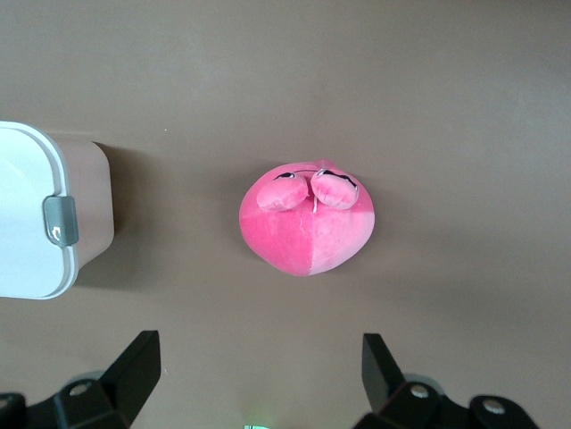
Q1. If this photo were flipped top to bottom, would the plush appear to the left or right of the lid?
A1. right

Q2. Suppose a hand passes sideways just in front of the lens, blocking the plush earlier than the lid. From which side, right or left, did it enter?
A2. right

